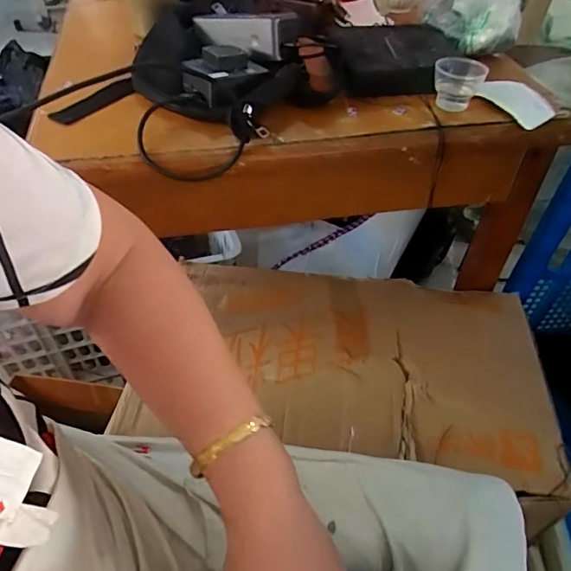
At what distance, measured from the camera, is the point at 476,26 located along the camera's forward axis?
0.625m

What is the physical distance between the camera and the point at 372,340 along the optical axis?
659 mm

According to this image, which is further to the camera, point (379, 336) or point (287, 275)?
point (287, 275)

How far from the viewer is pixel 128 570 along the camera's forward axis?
33.4 cm

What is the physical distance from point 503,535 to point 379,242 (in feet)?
2.249

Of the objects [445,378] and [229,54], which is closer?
[229,54]

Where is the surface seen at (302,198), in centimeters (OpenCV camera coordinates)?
(1.9, -10.0, 55.6)

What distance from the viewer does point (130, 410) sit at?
0.642 meters

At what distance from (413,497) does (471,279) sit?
1.390ft

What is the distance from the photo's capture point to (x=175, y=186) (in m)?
0.489

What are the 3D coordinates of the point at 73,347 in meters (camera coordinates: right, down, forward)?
(-0.225, 0.066, 0.517)

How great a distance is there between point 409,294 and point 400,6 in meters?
0.445

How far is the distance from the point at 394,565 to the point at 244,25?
1.856ft

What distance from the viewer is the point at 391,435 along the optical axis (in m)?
0.589

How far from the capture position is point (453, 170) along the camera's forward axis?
0.550 m

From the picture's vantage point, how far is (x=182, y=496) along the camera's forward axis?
0.400 meters

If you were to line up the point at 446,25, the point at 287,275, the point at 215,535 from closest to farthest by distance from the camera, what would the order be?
the point at 215,535 → the point at 446,25 → the point at 287,275

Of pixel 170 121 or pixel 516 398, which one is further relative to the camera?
pixel 516 398

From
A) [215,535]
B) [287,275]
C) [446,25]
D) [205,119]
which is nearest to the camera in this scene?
[215,535]

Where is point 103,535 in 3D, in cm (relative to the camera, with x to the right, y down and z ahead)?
(-12.0, 16.5, 32.1)

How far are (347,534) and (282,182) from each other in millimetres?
346

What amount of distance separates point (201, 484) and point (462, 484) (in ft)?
0.766

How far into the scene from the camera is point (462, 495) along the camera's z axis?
0.428m
